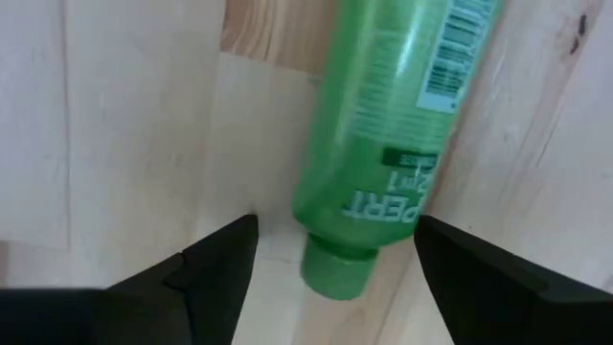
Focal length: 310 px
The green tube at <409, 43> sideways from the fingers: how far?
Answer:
Around 0.011 m right.
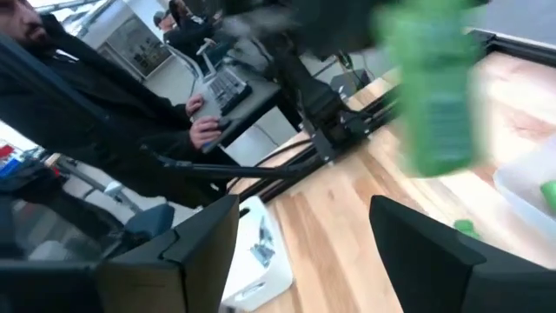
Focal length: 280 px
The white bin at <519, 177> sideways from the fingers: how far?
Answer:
Around 0.338 m right.
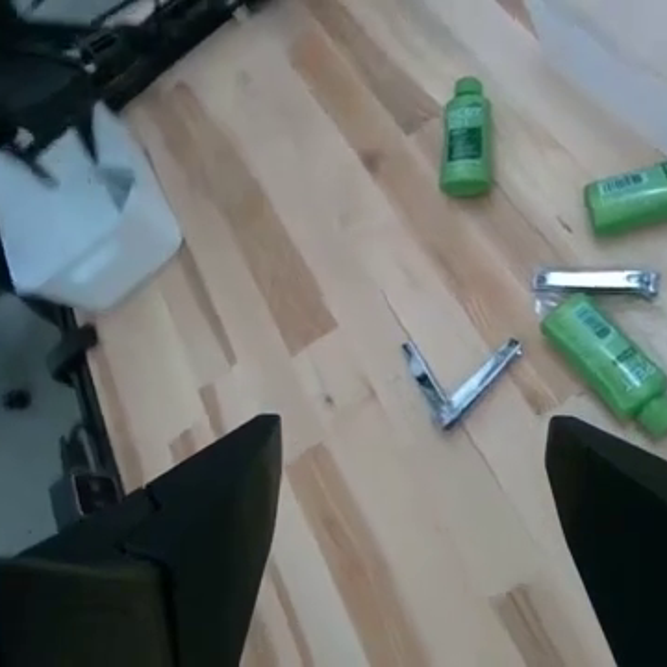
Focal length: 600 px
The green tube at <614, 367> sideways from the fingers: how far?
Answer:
Around 0.144 m right.
